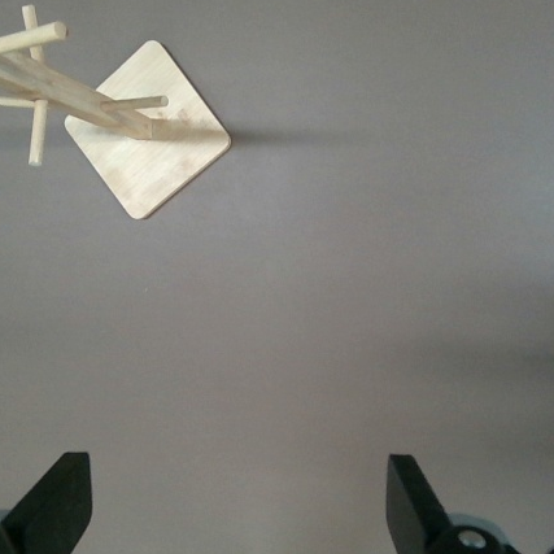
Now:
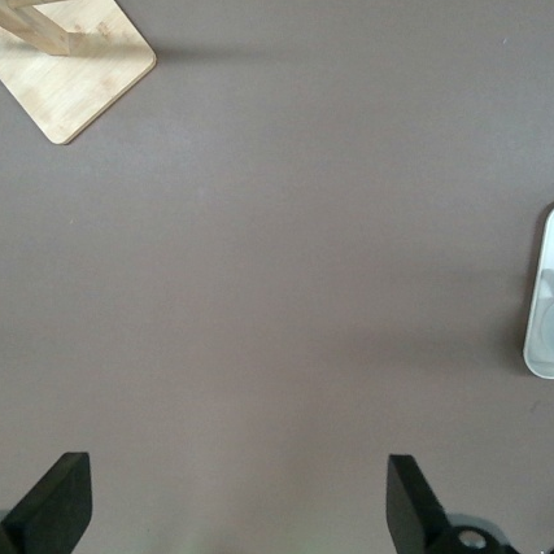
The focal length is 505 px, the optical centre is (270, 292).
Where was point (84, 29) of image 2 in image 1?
[166, 115]
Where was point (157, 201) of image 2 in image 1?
[226, 274]
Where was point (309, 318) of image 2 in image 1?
[371, 393]
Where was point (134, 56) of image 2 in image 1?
[210, 140]
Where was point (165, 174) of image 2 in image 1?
[235, 249]
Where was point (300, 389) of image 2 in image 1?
[359, 464]
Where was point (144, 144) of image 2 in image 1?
[216, 220]
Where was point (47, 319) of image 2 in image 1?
[119, 380]
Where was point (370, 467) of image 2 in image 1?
hidden
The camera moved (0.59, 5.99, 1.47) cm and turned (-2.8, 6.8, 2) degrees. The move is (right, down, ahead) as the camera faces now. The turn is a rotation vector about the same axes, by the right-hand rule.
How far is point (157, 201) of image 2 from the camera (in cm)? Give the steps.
In image 1: (226, 274)
Lens distortion: small
Corrected for the turn = (226, 274) rotated by (2.8, -6.8, -2) degrees = (163, 251)
Disparity in y = 251 - 201 = 50 px
Pixels from centre = 251 - 292 = -41 px
Depth = (focal length * move down - pixels from centre * move ahead) / disparity = (505 * 5.99 - (-41) * 1.47) / 50 = (3024.95 - (-60.27)) / 50 = 3085.22 / 50 = 61.7 cm
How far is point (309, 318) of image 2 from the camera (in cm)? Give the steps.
In image 1: (371, 393)
Lens distortion: small
Corrected for the turn = (371, 393) rotated by (2.8, -6.8, -2) degrees = (312, 364)
Disparity in y = 364 - 318 = 46 px
Pixels from centre = 364 - 292 = 72 px
Depth = (focal length * move down - pixels from centre * move ahead) / disparity = (505 * 5.99 - 72 * 1.47) / 46 = (3024.95 - 105.84) / 46 = 2919.11 / 46 = 63.5 cm
